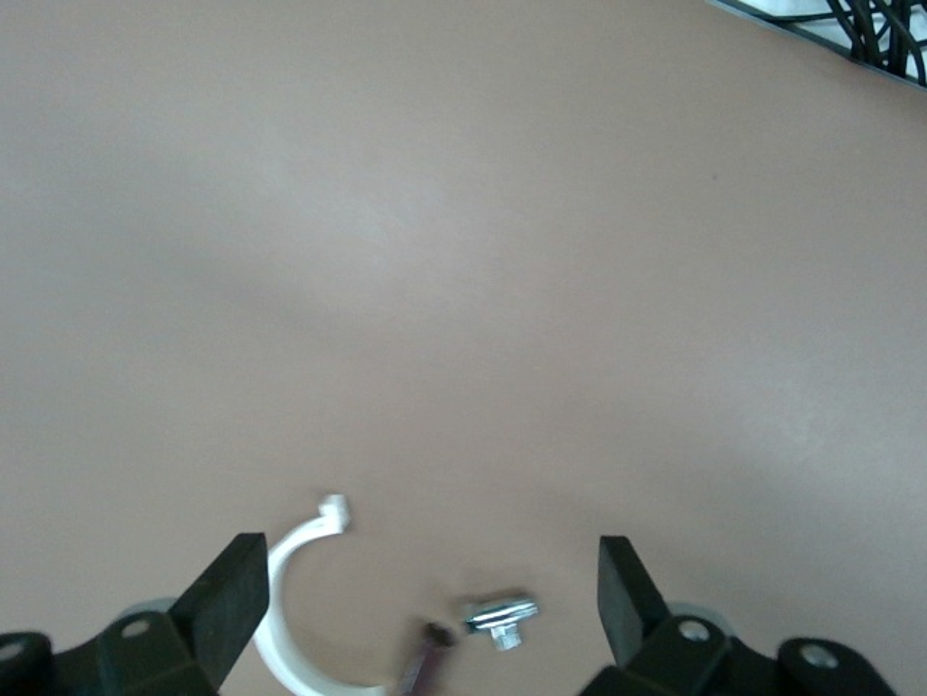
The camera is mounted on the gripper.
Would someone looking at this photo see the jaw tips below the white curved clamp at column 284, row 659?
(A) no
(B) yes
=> (A) no
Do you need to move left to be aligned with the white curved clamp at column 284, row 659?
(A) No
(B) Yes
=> (B) Yes
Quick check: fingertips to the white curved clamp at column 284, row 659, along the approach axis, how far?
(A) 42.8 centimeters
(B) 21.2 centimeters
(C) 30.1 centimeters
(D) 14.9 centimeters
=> (C) 30.1 centimeters
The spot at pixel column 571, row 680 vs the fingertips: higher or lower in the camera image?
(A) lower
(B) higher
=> (A) lower
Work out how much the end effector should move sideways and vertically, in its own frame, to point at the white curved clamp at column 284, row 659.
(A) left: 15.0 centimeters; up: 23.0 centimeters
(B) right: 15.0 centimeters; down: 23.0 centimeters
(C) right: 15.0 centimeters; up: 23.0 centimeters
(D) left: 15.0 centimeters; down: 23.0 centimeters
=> (D) left: 15.0 centimeters; down: 23.0 centimeters
